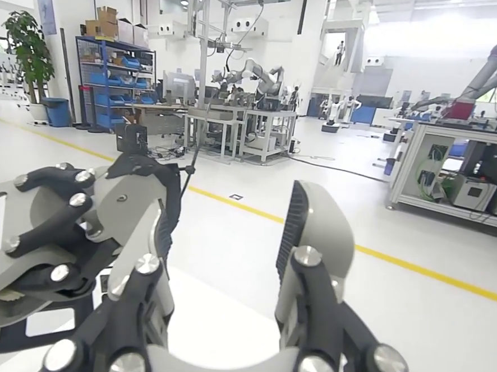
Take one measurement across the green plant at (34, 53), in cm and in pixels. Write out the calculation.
Physical span: about 51.6 cm
Opposite edges: (18, 59), (47, 49)
Span in pixels = sqrt((47 - 18)^2 + (59 - 49)^2) = 31 px
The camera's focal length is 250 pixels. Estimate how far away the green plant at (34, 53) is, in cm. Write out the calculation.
Distance from the camera = focal length * physical span / span in pixels = 250 * 51.6 / 31 = 416.1 cm
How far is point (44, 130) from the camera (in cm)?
433.9
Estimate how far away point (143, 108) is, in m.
4.069
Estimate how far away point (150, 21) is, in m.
6.307
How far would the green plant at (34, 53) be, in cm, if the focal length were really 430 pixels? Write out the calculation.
Distance from the camera = focal length * physical span / span in pixels = 430 * 51.6 / 31 = 715.7 cm
